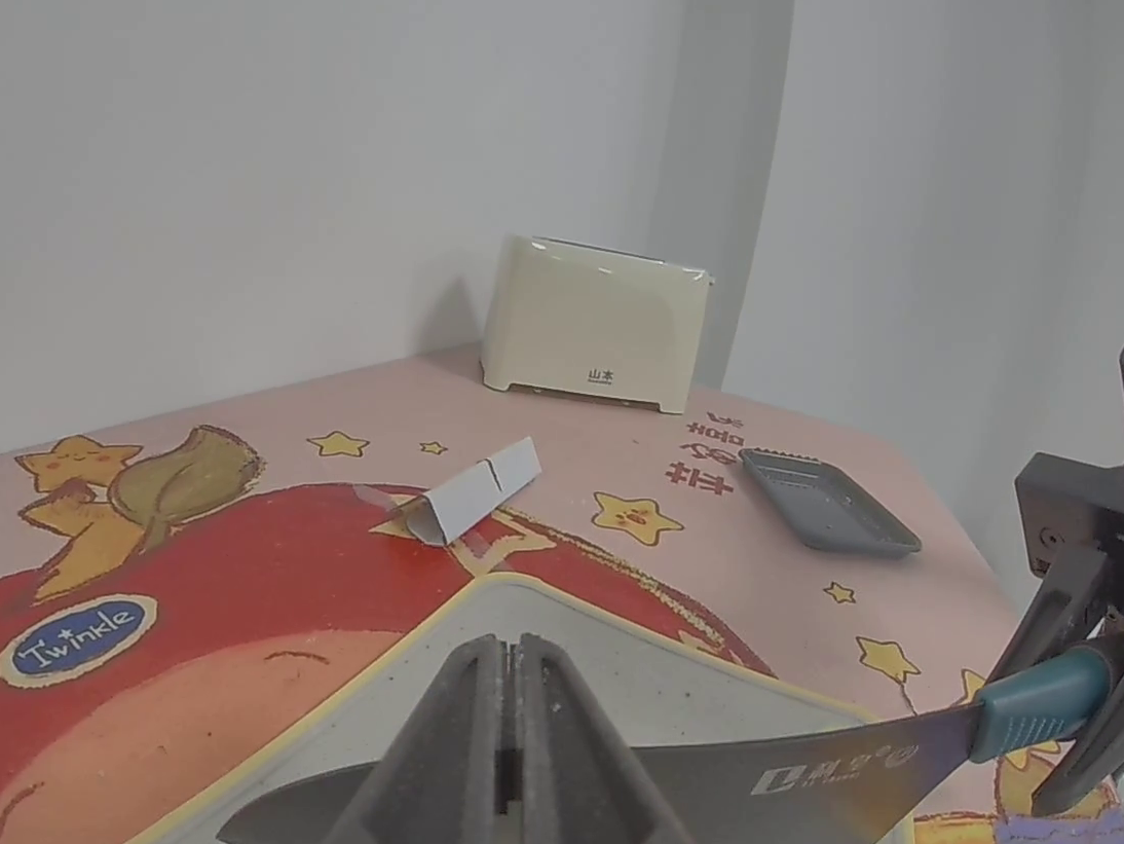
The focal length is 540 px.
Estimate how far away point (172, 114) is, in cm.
29.9
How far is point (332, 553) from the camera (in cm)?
24.4
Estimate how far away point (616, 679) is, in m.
0.188
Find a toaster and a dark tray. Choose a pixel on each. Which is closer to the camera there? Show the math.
Toaster: at (595, 327), depth ~ 55.2 cm
Dark tray: at (828, 501), depth ~ 38.2 cm
Depths: 38.2 < 55.2
Closer to the camera: dark tray
